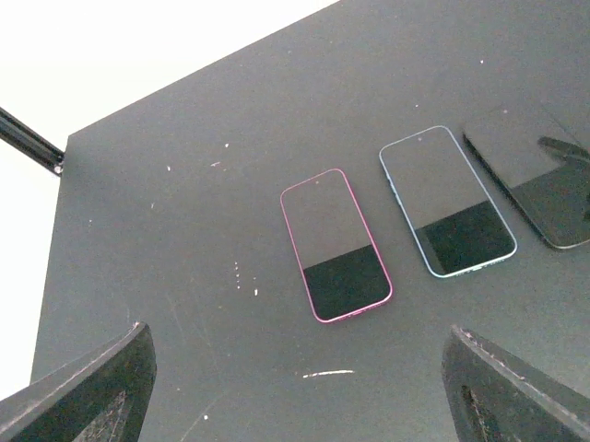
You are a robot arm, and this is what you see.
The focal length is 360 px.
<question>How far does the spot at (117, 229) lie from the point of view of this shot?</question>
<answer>approximately 45.6 cm</answer>
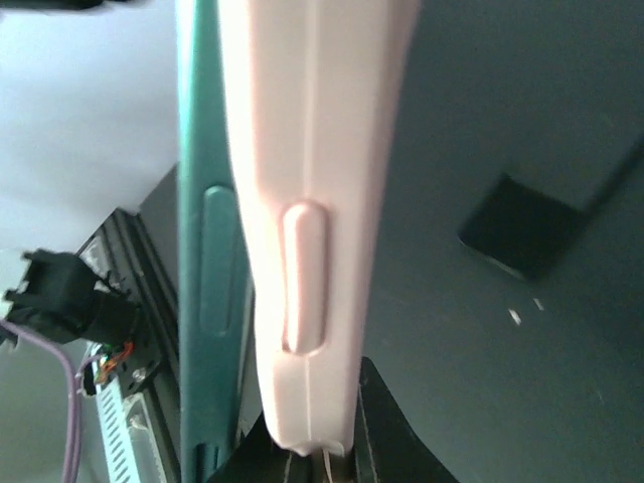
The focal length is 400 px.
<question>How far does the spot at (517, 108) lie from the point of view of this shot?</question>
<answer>approximately 35.7 cm</answer>
